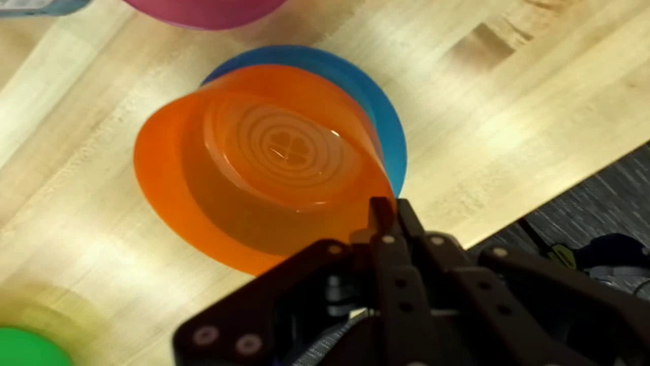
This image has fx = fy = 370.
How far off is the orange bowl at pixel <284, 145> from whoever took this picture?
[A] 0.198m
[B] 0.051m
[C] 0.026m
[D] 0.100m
[A]
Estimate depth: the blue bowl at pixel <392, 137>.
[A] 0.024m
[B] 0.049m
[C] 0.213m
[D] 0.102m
[C]
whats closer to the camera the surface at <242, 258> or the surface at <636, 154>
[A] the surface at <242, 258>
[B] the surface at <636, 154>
[A]
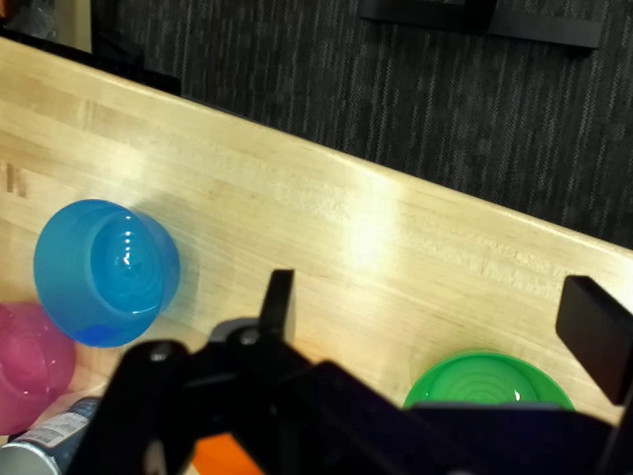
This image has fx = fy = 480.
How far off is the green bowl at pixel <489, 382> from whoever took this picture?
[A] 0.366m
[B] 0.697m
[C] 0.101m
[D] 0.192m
[A]
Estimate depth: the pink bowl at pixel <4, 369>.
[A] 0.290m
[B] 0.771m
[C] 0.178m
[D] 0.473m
[D]
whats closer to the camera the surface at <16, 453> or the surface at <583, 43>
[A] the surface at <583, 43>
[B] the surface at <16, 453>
[B]
